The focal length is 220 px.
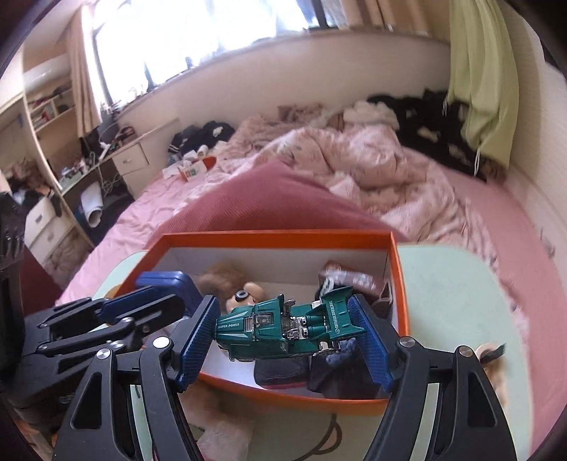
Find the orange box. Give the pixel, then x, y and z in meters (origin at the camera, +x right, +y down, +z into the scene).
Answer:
(399, 284), at (0.076, 0.028, 0.127)

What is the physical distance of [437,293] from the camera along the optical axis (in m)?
0.174

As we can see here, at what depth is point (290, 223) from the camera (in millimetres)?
282

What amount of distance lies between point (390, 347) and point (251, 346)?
2.62 inches

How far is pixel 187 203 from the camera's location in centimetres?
73.8

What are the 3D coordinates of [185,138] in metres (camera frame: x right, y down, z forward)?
(-0.655, -0.686, 1.239)

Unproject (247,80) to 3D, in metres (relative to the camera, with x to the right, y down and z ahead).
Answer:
(-0.211, -0.938, 1.011)

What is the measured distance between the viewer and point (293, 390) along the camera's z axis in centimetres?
13.3

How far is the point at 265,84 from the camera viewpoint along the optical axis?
100.8 centimetres

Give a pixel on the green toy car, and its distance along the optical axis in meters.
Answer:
(287, 328), 0.106 meters

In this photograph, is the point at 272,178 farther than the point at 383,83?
No

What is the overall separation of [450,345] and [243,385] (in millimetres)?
169

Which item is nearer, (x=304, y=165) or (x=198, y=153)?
(x=304, y=165)

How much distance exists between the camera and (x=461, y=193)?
502mm

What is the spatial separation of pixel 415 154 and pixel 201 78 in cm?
131.4

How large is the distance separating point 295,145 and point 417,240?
372 mm

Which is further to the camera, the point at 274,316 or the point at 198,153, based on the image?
the point at 198,153

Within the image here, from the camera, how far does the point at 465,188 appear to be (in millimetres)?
541

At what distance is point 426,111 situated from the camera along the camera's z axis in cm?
75.2
